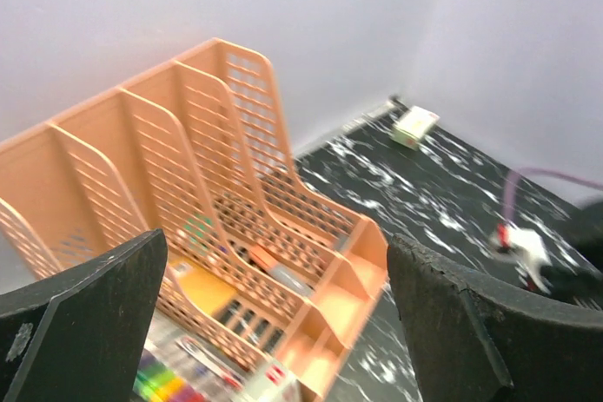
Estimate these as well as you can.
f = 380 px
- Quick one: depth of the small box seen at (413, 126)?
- about 0.795 m
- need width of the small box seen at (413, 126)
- about 0.065 m
